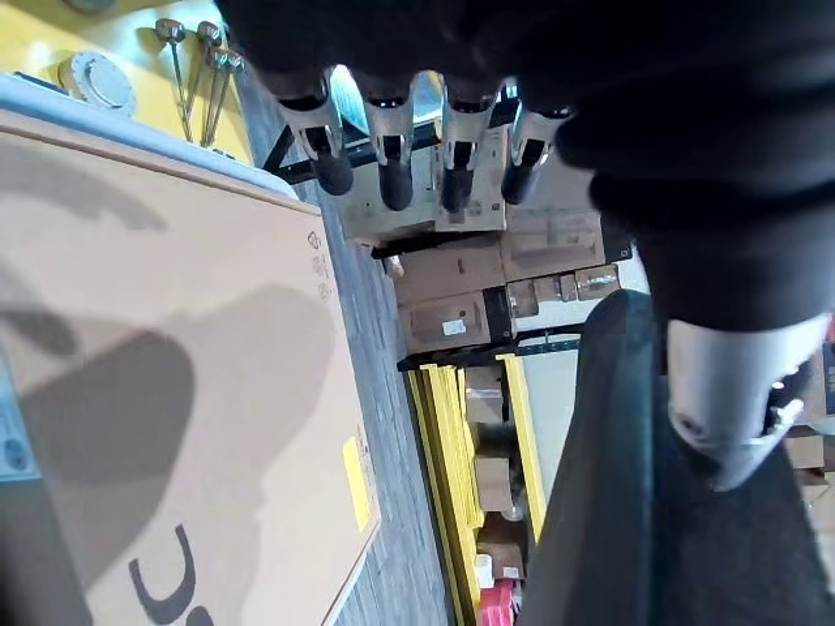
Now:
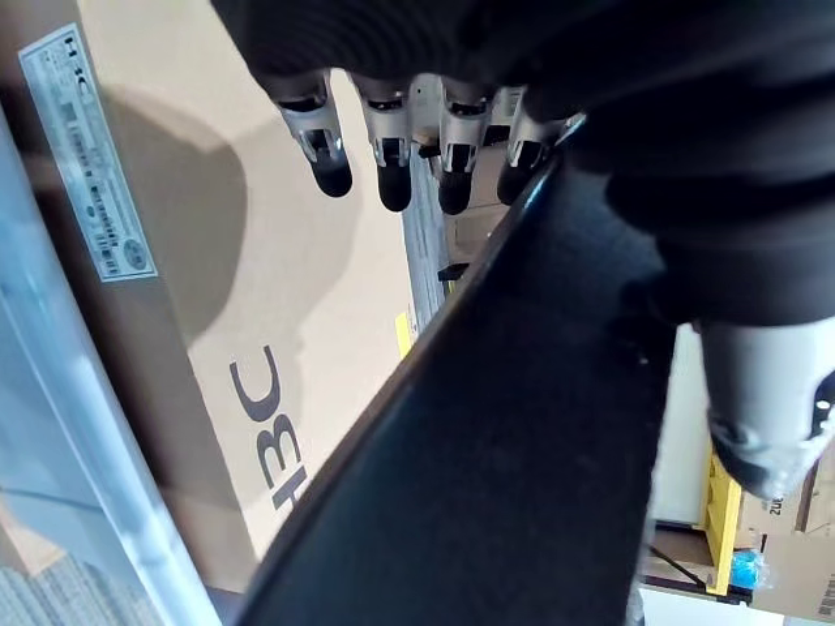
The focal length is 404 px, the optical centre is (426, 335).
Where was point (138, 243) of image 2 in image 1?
[20, 442]
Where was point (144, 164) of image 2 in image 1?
[31, 357]
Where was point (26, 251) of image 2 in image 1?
out of view
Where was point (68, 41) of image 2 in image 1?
out of view
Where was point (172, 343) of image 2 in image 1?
[57, 551]
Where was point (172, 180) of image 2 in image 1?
[67, 366]
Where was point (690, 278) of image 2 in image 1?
on the gripper
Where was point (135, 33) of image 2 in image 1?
[32, 223]
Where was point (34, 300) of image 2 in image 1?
out of view
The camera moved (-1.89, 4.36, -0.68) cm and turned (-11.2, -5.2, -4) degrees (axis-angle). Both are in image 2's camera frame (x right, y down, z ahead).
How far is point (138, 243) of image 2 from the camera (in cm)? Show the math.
Same point in image 1: (20, 442)
Lens distortion: small
Without the rotation = (20, 442) rotated by (11.2, 5.2, 4) degrees = (93, 331)
Shift in y = 331 - 243 = 88 px
Pixels from centre = 331 - 335 = -4 px
Depth = (focal length * move down - pixels from centre * move ahead) / shift = (404 * 4.36 - (-4) * (-0.68)) / 88 = (1761.44 - 2.72) / 88 = 1758.72 / 88 = 20.0 cm
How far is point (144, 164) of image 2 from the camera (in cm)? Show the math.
Same point in image 1: (31, 357)
Lens distortion: small
Without the rotation = (31, 357) rotated by (11.2, 5.2, 4) degrees = (94, 254)
Shift in y = 254 - 164 = 90 px
Pixels from centre = 254 - 335 = -81 px
Depth = (focal length * move down - pixels from centre * move ahead) / shift = (404 * 4.36 - (-81) * (-0.68)) / 90 = (1761.44 - 55.08) / 90 = 1706.36 / 90 = 19.0 cm
